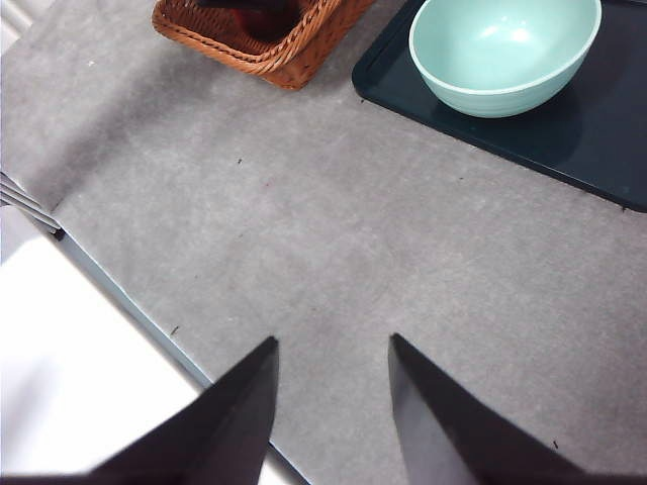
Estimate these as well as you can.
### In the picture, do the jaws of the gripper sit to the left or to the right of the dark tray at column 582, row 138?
Left

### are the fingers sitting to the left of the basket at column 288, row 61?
Nope

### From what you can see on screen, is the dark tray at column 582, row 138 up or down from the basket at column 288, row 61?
Down

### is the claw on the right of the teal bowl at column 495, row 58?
Nope

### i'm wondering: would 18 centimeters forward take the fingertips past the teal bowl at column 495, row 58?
Nope

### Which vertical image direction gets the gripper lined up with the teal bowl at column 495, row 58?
Up

